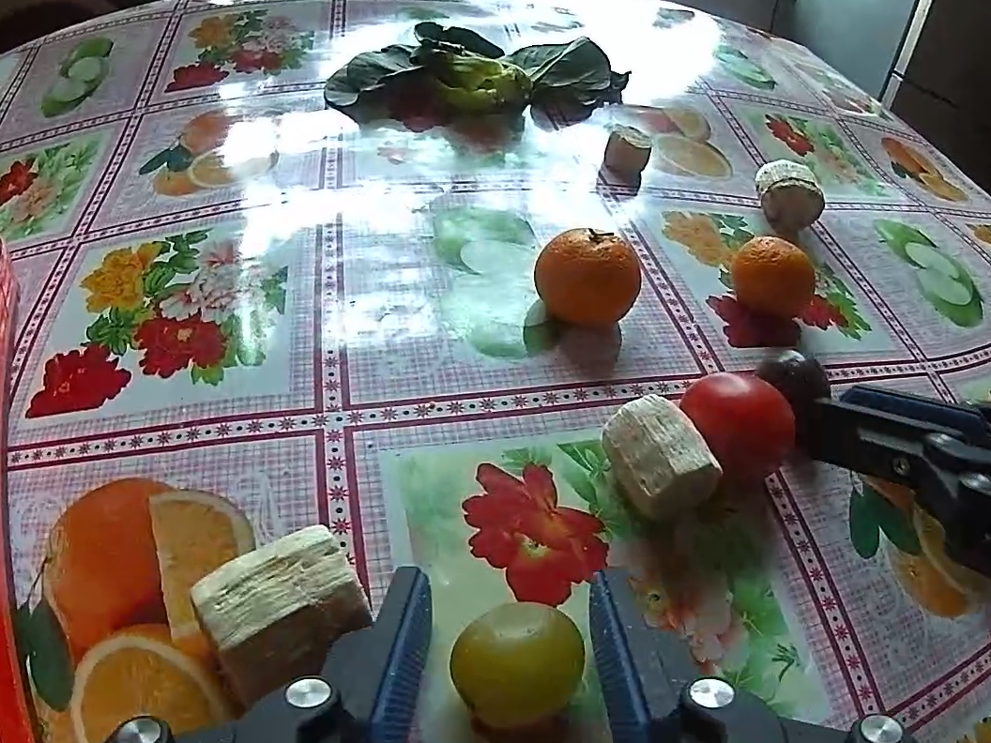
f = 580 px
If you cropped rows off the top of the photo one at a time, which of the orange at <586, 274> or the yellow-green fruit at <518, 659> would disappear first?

the orange

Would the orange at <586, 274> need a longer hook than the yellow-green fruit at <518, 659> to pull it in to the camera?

yes

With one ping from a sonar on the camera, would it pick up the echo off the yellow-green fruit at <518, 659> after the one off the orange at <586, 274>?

no

